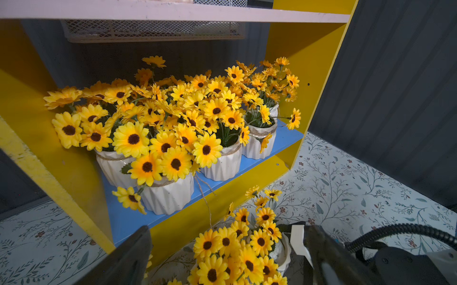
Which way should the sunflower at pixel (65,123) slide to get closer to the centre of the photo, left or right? right
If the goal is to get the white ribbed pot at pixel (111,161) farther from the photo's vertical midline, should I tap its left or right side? right
